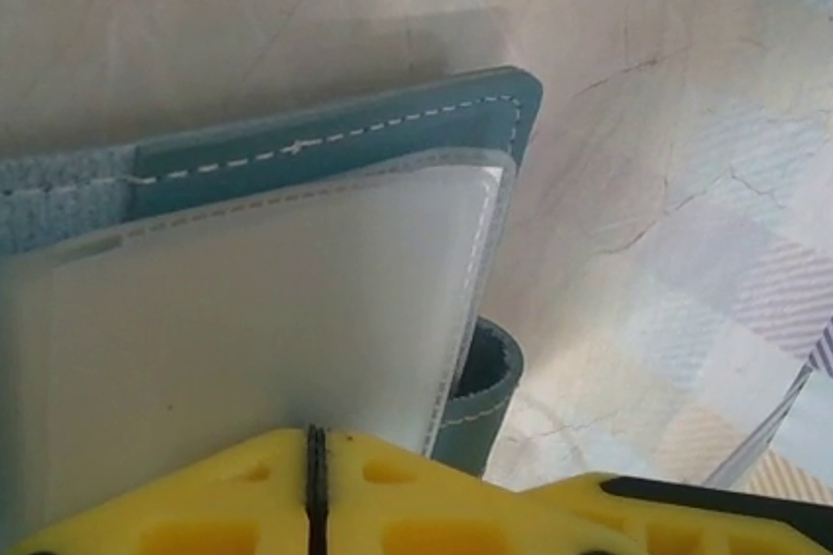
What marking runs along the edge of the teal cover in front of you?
a line of pale stitching

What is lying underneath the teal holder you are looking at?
A pale cloth with patterned patches is underneath it.

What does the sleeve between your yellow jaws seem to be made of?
translucent plastic

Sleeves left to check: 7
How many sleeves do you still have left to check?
I still have 7 sleeves left to check.

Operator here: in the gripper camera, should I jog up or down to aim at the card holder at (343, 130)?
That's a move up.

